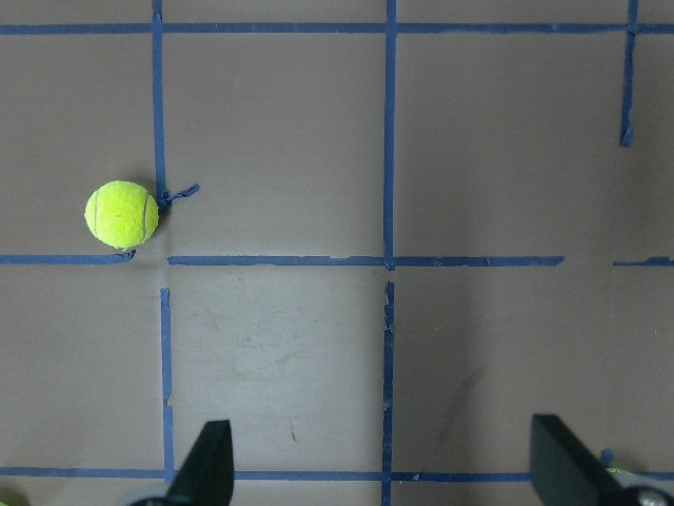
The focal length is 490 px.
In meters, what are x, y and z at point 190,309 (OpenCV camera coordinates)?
(-0.163, 0.062, 0.525)

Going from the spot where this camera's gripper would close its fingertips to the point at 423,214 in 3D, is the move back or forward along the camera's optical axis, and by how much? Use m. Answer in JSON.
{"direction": "forward", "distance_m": 0.354}

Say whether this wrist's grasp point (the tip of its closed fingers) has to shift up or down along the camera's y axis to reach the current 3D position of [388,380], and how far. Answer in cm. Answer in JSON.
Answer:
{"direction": "down", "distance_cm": 8.1}

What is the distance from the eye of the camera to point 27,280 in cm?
52.3

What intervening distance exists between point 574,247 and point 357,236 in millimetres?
230

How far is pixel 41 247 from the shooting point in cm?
52.0

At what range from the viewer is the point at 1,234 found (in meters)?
0.519

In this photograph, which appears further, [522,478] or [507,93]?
[522,478]

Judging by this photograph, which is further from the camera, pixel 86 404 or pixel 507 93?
pixel 86 404

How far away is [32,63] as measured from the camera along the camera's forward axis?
502 mm

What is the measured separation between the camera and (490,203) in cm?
51.2

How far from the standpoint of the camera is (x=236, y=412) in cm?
53.6

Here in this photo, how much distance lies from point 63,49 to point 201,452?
0.521 metres

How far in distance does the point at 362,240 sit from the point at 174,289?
0.685 feet

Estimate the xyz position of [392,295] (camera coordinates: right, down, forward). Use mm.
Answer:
(54, 47, 522)

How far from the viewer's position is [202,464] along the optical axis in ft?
0.393

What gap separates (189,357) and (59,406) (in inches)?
6.14

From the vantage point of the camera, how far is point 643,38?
495mm

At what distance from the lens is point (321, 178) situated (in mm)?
511

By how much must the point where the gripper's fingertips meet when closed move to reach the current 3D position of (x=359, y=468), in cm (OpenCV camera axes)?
(0.8, 18.2, 38.0)

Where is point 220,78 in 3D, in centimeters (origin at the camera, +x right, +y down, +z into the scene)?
(-12.5, -17.9, 50.2)

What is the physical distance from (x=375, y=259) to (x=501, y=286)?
138mm

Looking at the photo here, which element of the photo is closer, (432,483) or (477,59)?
(477,59)

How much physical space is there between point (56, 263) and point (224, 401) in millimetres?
234

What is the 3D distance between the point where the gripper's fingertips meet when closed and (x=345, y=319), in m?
0.365
